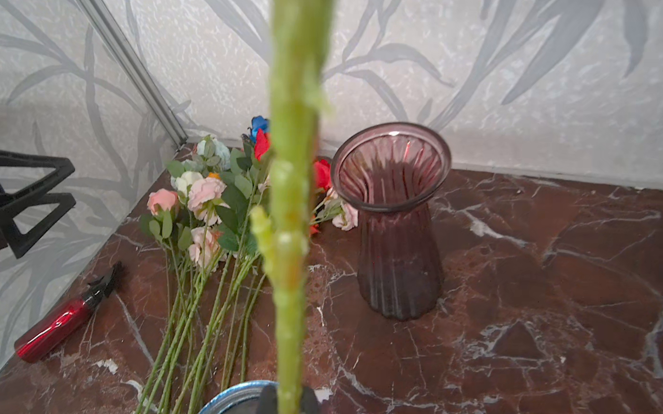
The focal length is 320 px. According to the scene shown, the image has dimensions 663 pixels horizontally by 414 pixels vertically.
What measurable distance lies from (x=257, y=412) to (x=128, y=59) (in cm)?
82.3

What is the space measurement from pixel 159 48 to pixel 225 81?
161mm

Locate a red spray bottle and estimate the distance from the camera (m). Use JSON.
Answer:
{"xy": [57, 324], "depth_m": 0.467}

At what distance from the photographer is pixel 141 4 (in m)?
0.575

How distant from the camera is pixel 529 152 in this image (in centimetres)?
52.1

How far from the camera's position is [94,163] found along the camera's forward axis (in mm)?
655

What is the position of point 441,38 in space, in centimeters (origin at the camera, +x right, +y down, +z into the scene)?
(13.9, -20.7, 45.5)

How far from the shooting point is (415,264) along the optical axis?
345 millimetres

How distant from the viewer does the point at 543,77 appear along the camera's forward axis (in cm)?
44.8

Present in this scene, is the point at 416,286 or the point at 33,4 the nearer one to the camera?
the point at 416,286

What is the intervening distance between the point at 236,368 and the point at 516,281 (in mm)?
369

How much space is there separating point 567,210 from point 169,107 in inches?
32.23

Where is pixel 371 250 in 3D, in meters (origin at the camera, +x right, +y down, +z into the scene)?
(0.038, 0.042, 0.341)

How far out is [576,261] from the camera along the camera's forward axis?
1.398 ft

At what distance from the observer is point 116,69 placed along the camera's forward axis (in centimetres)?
67.2

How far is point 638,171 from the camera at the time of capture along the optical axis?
1.578 feet

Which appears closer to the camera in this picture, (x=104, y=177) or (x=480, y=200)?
(x=480, y=200)

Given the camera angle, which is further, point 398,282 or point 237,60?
point 237,60
